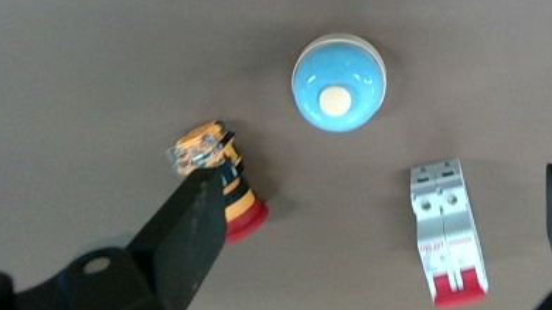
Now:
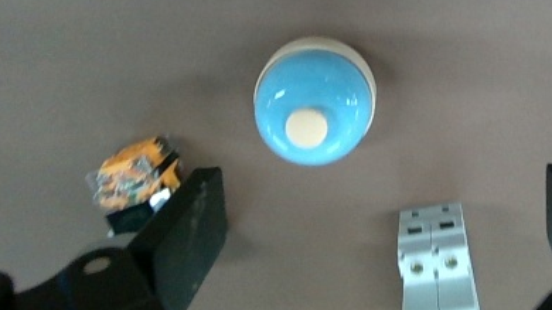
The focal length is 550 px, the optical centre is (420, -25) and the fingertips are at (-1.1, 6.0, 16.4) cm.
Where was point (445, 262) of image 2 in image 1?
[447, 200]
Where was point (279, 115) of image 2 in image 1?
[312, 95]
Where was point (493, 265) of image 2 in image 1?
[488, 207]
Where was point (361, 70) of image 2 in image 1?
[374, 56]
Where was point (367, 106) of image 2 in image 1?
[380, 85]
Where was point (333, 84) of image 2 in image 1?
[352, 67]
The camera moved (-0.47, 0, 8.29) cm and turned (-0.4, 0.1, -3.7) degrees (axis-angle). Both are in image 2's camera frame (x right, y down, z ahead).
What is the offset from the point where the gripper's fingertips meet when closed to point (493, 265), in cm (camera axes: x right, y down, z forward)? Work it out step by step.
In image 1: (488, 207)
Lens distortion: small
With the camera's turn undone = (488, 207) rotated by (0.4, -0.1, 3.7) degrees = (472, 206)
Disparity in y = 206 - 265 = -59 px
Pixels from centre = 206 - (-25) = 231 px
Depth = (focal length * move down - pixels from centre * move ahead) / disparity = (550 * 0 - 231 * 8.29) / (-59) = (0 - 1914.99) / (-59) = -1914.99 / (-59) = 32.5 cm
Right of the camera: about 4.3 cm
Down from the camera: about 17.4 cm
Offset = (right, down, depth) - fingertips = (4.3, 17.4, 32.5) - (-1.1, 6.0, 16.4) = (5.4, 11.4, 16.1) cm
Between the fingers? no
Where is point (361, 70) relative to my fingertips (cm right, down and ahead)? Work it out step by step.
In image 1: (374, 56)
Lens distortion: small
With the camera's turn undone = (374, 56) rotated by (0.4, -0.1, 3.7) degrees = (368, 49)
Disparity in y = 49 - 70 = -21 px
Pixels from centre = 49 - (-25) = 74 px
Depth = (focal length * move down - pixels from centre * move ahead) / disparity = (550 * 0 - 74 * 8.29) / (-21) = (0 - 613.46) / (-21) = -613.46 / (-21) = 29.2 cm
Right of the camera = (x - centre x) * depth / focal length = (361 - 420) * 29.2 / 550 = -3.1 cm
Down from the camera = (y - centre y) * depth / focal length = (70 - (-25)) * 29.2 / 550 = 5.0 cm
Offset = (right, down, depth) - fingertips = (-3.1, 5.0, 29.2) - (-1.1, 6.0, 16.4) = (-2.0, -1.0, 12.8) cm
Between the fingers? no
